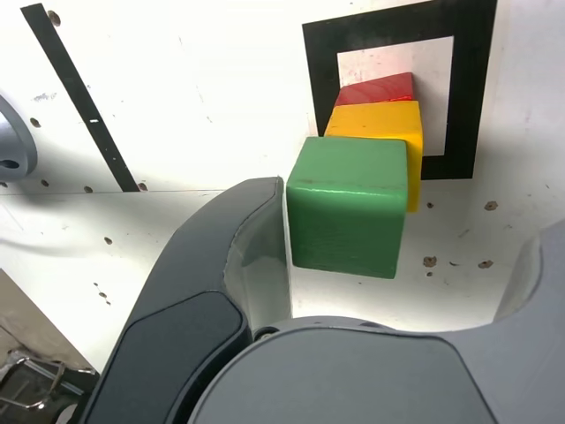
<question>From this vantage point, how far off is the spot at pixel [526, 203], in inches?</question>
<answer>Looking through the camera, the spot at pixel [526, 203] is about 8.8 inches away.</answer>
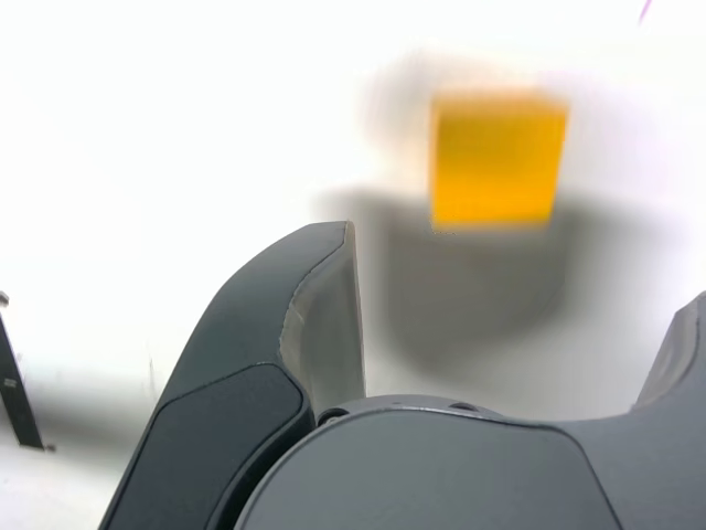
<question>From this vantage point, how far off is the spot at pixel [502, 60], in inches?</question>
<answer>Looking through the camera, the spot at pixel [502, 60] is about 6.4 inches away.</answer>
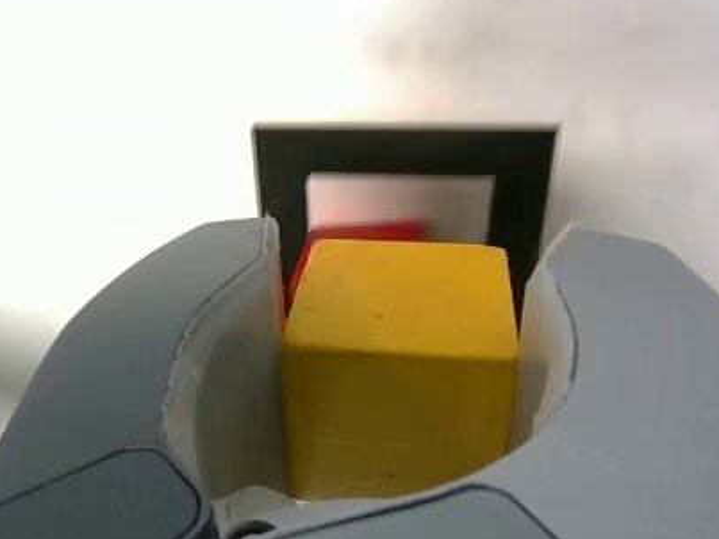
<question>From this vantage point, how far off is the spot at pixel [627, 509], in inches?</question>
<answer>Looking through the camera, the spot at pixel [627, 509] is about 2.4 inches away.</answer>
